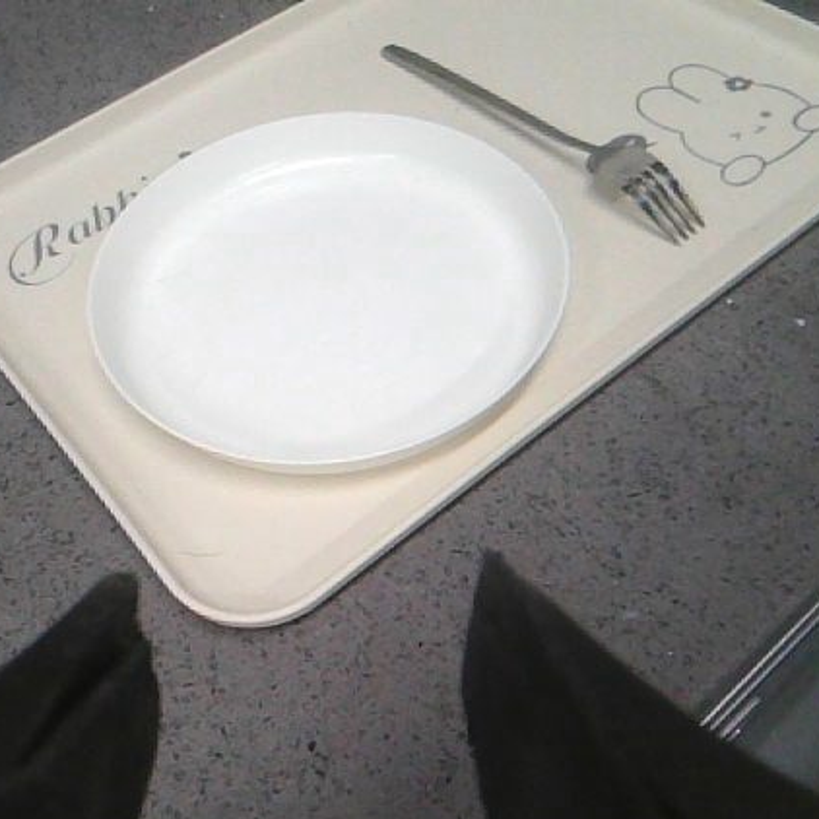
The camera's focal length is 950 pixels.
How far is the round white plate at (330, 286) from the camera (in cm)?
36.2
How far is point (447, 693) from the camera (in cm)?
27.9
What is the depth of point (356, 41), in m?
0.48
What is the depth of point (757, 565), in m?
0.29
